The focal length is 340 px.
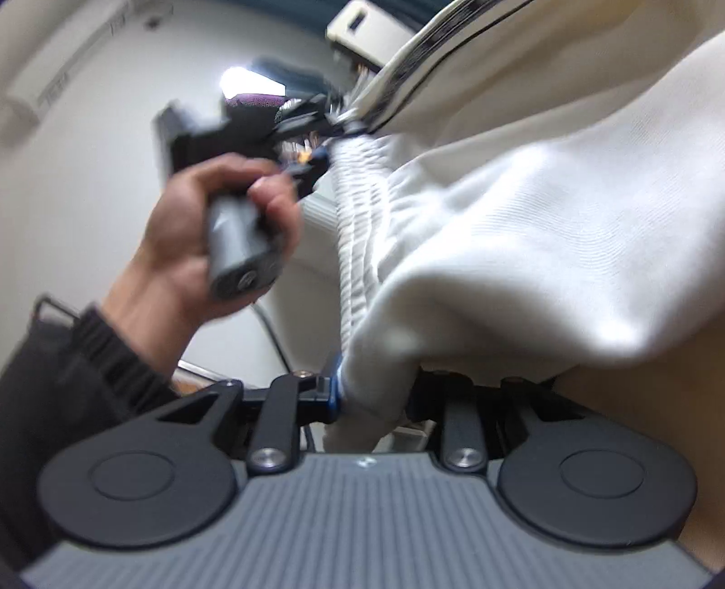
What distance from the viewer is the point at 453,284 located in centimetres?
7.7

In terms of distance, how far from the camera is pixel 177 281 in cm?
18.3

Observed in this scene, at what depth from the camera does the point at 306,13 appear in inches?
56.81

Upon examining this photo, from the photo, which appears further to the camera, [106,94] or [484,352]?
[106,94]

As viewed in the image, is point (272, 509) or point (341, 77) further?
point (341, 77)

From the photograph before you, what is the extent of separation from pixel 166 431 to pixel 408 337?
0.064 m

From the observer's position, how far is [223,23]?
1.412 metres

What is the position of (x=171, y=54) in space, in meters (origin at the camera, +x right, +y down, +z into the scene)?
(-1.047, -1.225, 1.267)

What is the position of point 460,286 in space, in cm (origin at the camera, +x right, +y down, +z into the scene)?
(2.1, 0.1, 7.6)

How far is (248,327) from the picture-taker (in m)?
1.095

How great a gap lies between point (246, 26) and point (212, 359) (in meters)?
1.828

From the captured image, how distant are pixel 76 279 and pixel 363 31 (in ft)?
4.446

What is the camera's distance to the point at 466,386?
87mm

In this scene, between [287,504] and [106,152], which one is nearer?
[287,504]

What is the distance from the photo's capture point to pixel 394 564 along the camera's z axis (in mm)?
34

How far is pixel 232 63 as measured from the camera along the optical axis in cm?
140.1

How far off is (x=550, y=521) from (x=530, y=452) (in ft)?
0.060

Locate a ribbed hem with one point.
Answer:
(359, 219)
